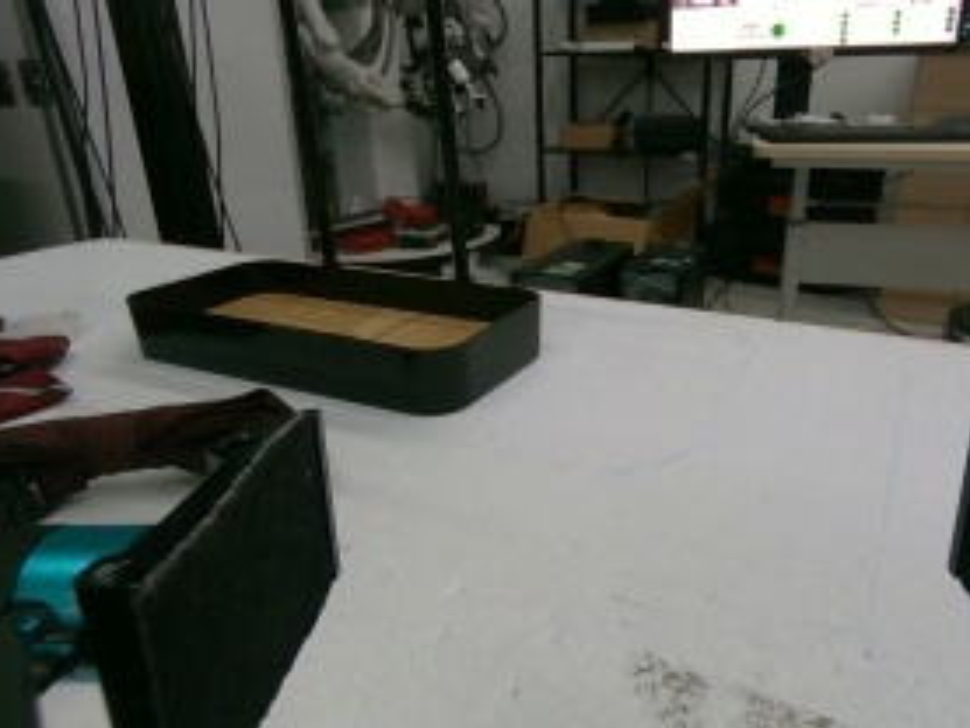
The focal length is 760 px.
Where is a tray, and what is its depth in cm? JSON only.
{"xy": [421, 351], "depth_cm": 30.8}
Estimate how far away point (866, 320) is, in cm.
249.9
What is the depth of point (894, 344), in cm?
39.8
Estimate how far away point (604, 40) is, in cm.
305.8
